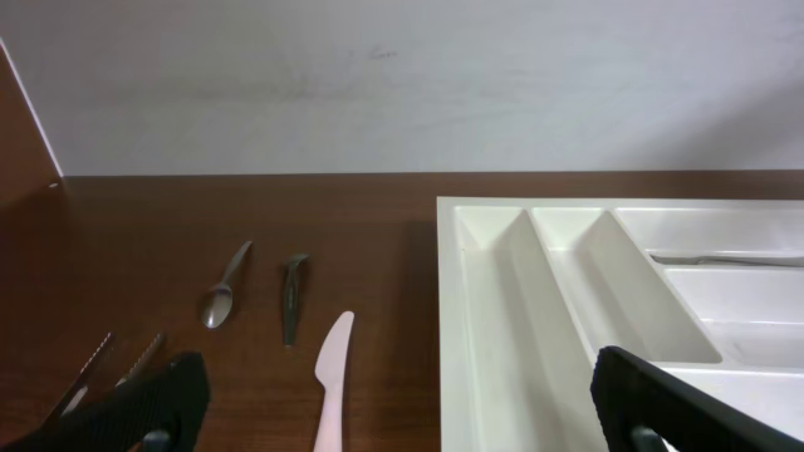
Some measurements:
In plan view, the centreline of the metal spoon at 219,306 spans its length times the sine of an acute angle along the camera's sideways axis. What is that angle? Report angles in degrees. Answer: about 6 deg
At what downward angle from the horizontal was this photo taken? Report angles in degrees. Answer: about 31 deg
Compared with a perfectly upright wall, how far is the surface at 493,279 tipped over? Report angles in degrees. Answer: about 89 deg
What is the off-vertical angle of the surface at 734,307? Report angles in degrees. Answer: about 16 deg
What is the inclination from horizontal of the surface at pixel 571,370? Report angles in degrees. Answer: about 87 deg
